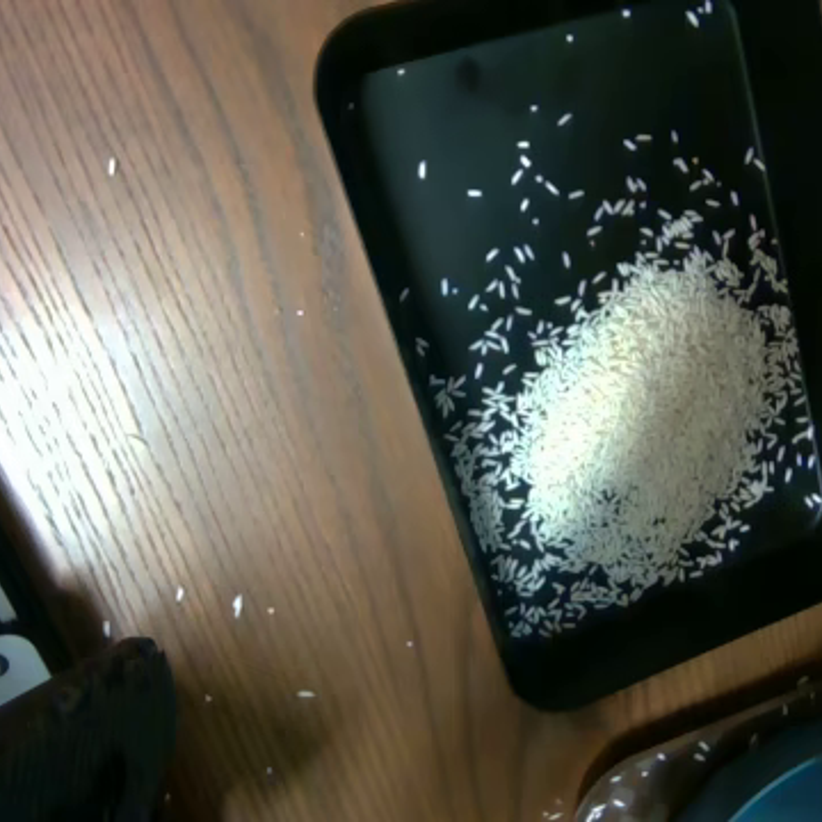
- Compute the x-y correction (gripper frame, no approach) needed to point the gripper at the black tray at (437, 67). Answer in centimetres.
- Left 3 centimetres, up 7 centimetres.
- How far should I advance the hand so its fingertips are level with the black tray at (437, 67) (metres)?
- 0.24 metres.
